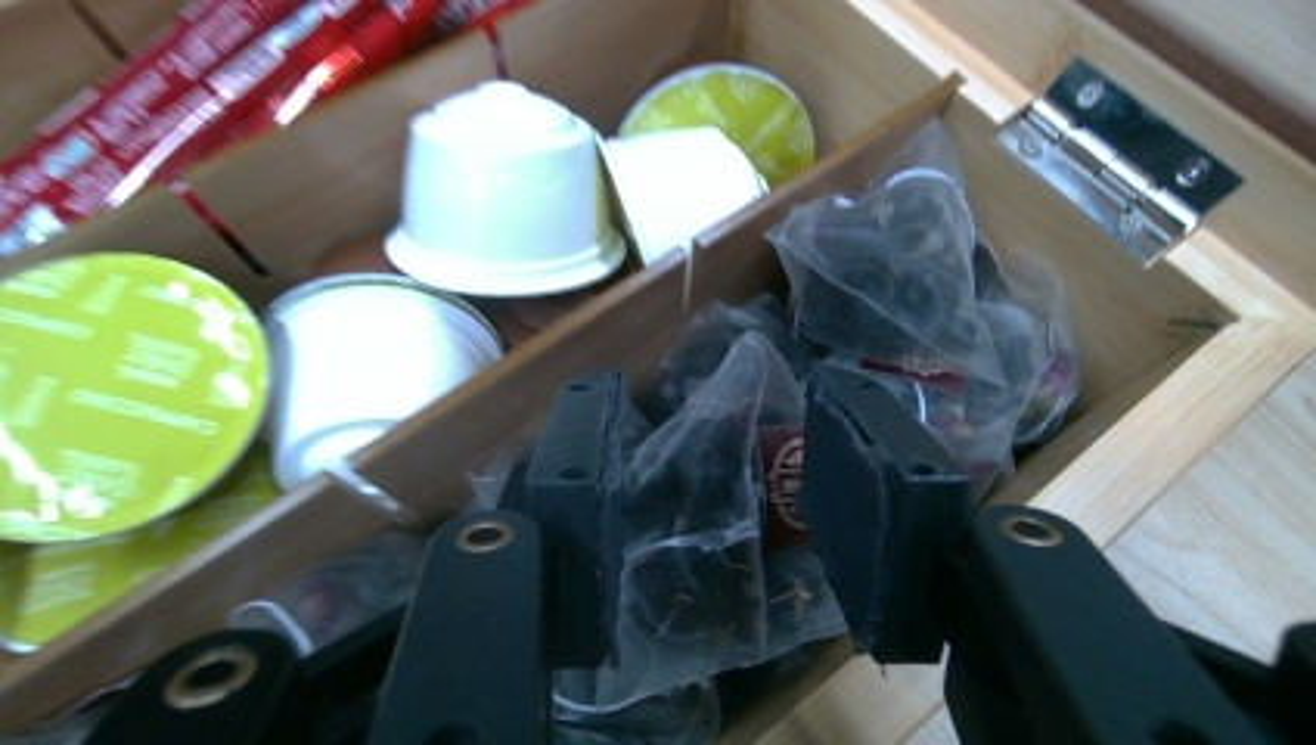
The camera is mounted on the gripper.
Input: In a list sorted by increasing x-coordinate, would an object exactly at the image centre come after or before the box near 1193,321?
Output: Before.
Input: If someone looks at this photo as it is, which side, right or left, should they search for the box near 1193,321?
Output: Right.
